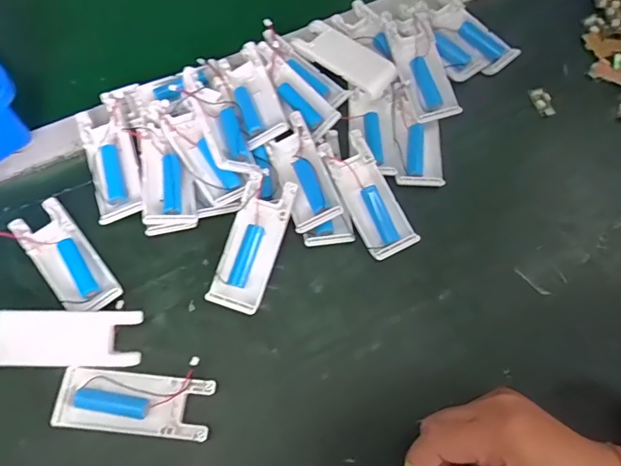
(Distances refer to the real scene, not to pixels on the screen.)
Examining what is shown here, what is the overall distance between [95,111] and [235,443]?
305 mm

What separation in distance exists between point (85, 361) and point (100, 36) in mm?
665

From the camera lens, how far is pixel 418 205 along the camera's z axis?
0.380 meters

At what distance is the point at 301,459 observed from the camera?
12.47 inches

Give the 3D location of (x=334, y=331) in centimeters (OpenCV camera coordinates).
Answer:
(1.8, 7.4, 34.5)

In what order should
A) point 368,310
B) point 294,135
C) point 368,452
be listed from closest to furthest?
point 368,452
point 368,310
point 294,135

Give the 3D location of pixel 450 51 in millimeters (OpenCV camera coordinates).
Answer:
(128, -166, 419)

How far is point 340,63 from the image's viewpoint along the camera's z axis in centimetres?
42.0

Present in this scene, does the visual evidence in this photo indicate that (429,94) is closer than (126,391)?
No

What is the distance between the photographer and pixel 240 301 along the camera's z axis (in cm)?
34.8

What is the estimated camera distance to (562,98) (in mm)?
429

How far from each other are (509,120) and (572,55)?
0.321ft

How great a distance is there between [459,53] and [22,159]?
400 mm

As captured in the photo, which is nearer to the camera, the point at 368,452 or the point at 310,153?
the point at 368,452

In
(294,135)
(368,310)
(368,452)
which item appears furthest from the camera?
(294,135)

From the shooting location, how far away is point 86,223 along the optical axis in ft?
1.230

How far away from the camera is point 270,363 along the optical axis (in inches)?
13.32

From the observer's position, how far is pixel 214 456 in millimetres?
317

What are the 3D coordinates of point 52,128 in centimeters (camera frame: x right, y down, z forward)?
(-22.6, -9.2, 40.2)

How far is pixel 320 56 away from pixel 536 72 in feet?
0.688

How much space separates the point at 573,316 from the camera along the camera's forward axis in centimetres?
35.2

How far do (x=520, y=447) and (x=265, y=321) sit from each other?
0.605ft

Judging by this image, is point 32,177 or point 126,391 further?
point 32,177
